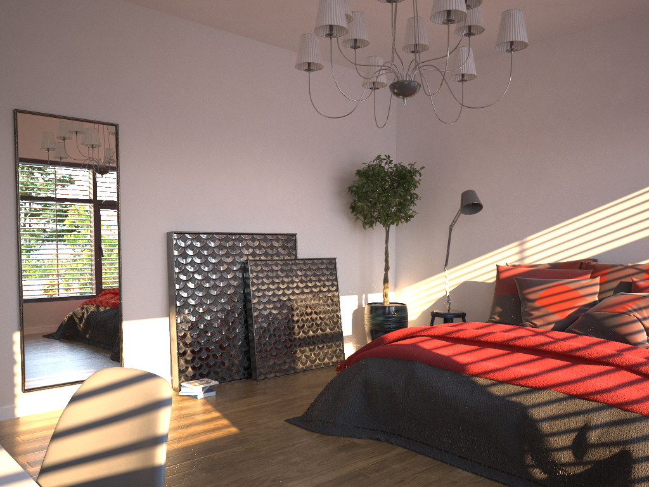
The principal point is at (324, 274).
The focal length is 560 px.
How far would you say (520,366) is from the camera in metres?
2.93

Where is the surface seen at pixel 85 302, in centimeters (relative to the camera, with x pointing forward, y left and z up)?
(397, 169, -20)

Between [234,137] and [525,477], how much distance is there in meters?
3.46

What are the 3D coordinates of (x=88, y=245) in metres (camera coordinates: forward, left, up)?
(3.97, 1.67, 0.20)

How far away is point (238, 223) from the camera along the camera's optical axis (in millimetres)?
4834

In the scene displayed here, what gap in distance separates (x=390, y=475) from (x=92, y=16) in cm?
361

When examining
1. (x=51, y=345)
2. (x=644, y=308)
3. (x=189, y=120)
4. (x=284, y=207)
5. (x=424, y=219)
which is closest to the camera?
(x=644, y=308)

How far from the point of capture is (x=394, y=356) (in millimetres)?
3387

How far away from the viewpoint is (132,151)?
164 inches

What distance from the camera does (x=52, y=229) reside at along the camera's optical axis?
12.5ft

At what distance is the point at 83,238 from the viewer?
155 inches

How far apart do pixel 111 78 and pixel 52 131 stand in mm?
603

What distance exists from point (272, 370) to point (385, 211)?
70.6 inches

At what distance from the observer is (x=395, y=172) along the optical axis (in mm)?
5420

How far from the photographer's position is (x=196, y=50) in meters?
4.50

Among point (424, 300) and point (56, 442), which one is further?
point (424, 300)

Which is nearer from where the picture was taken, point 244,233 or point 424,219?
point 244,233

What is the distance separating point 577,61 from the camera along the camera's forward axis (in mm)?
4706

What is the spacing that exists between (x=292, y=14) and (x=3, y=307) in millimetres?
2958

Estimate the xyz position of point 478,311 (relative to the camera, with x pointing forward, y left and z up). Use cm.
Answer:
(549, -150, -36)

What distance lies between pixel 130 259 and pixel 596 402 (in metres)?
3.23

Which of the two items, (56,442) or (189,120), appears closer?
(56,442)

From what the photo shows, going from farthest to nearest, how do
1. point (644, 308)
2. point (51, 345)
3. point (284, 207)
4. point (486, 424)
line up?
point (284, 207)
point (51, 345)
point (644, 308)
point (486, 424)
